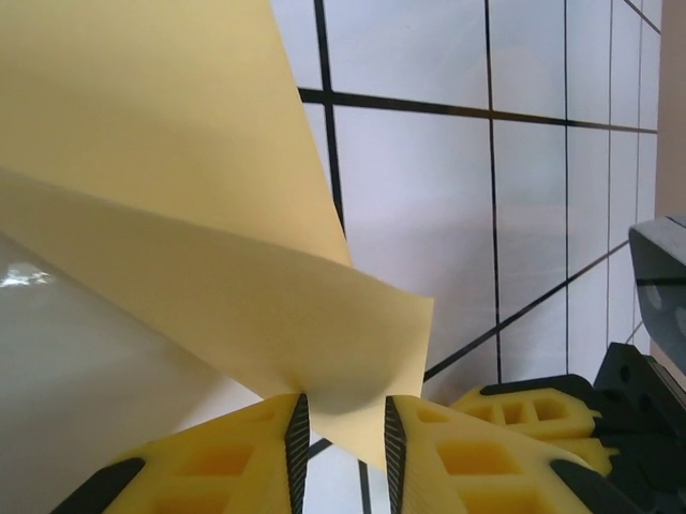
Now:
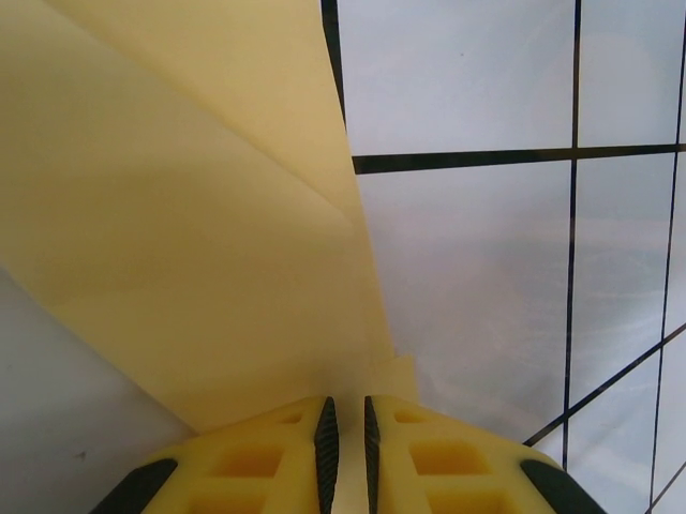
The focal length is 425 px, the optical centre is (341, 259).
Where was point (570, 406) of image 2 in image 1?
[501, 322]
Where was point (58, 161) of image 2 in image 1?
[149, 66]
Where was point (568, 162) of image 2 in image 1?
[486, 122]
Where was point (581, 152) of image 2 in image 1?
[496, 114]
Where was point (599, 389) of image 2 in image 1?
[521, 311]
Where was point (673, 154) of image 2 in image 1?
[564, 128]
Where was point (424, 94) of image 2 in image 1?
[383, 54]
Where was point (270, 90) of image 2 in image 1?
[280, 36]
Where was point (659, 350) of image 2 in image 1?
[565, 286]
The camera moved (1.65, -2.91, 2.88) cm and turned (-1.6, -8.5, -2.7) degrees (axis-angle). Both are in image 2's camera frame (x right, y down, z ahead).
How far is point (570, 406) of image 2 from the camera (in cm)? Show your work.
Match in image 1: (501, 322)
Lens distortion: small
With the camera's turn undone = (501, 322) rotated by (1.6, 8.5, 2.7) degrees = (574, 323)
Disparity in y = 323 - 406 = -83 px
Pixels from centre = 323 - 259 = 64 px
Depth = (focal length * move down - pixels from centre * move ahead) / disparity = (425 * (-2.91) - 64 * 2.88) / (-83) = (-1236.75 - 184.32) / (-83) = -1421.07 / (-83) = 17.1 cm
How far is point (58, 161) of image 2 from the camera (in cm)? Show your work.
Match in image 1: (149, 66)
Lens distortion: small
With the camera's turn undone = (149, 66) rotated by (1.6, 8.5, 2.7) degrees = (228, 55)
Disparity in x = 228 - 58 = 170 px
Pixels from centre = 228 - 341 = -113 px
Depth = (focal length * move right - pixels from centre * move ahead) / disparity = (425 * 1.65 - (-113) * 2.88) / 170 = (701.25 - (-325.44)) / 170 = 1026.69 / 170 = 6.0 cm
